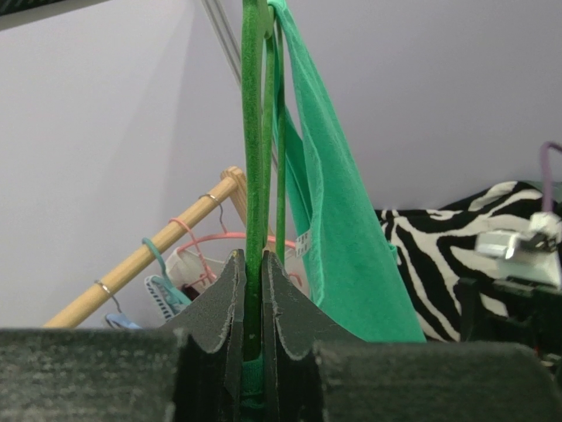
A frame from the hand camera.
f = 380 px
[request] What's the depth of the spot at pixel <204, 111> in this frame? No need to be exact.
[reply] 896 mm
[request] Looking at this photo, would you say the spot at pixel <414, 223> is nearer to the camera than the spot at pixel <134, 288>? Yes or no?
[reply] no
[request] Give me the depth of the spot at pixel <146, 180>. No need to be exact.
[reply] 783 mm
[request] Say the depth of the spot at pixel <343, 68>. No need to be exact.
[reply] 849 mm
[request] Is the spot at pixel <421, 268> less than 2000 mm away from where the picture was taken? Yes or no?
[reply] yes
